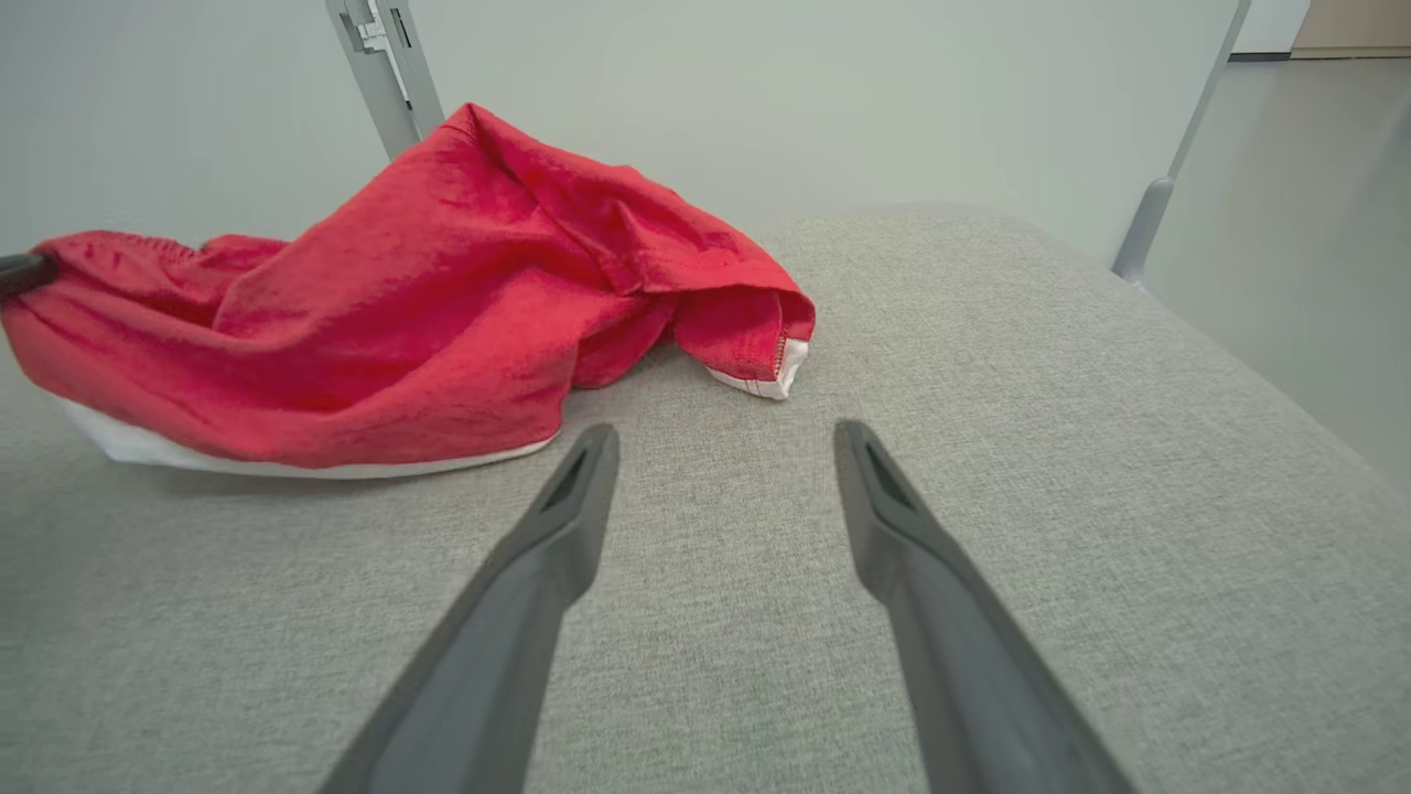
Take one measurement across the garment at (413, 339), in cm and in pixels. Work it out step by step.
Physical span ~ 11.5 cm
Edges: (378, 176), (441, 468)
Span in the image = sqrt((441 - 378)**2 + (468 - 176)**2) = 299 px
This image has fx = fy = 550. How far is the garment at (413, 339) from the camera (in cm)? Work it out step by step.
Depth = focal length * physical span / span in the image = 550 * 11.5 / 299 = 21.2 cm
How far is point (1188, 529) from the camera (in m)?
0.193
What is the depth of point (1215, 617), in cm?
17.0
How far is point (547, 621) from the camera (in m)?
0.078
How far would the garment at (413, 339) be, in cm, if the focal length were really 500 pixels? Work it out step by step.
Depth = focal length * physical span / span in the image = 500 * 11.5 / 299 = 19.2 cm
